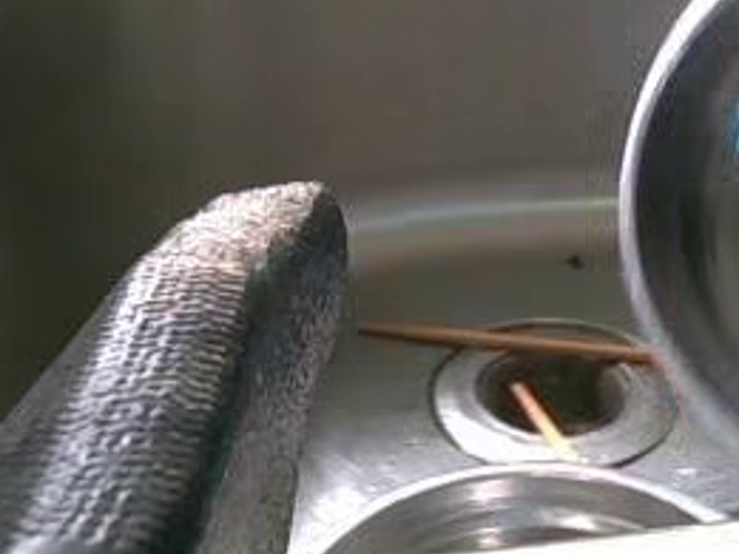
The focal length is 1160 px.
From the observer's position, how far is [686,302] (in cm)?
28.3

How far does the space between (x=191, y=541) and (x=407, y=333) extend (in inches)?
19.26

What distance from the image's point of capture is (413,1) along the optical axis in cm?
55.0

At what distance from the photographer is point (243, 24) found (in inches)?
20.88

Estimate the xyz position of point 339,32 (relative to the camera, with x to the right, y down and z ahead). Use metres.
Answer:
(-0.014, -0.117, 0.550)

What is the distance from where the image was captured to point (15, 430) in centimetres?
6.9

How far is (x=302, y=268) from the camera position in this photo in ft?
0.302

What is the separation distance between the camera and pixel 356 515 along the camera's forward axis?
434 mm

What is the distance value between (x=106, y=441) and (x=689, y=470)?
442 millimetres

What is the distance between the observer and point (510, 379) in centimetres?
52.5

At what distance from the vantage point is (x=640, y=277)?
0.281 metres

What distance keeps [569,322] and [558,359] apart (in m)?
0.031

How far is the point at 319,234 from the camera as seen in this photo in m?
0.100

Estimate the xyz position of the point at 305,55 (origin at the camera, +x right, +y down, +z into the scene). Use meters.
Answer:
(-0.030, -0.106, 0.550)

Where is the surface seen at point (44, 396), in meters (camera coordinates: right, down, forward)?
(-0.018, 0.007, 0.070)
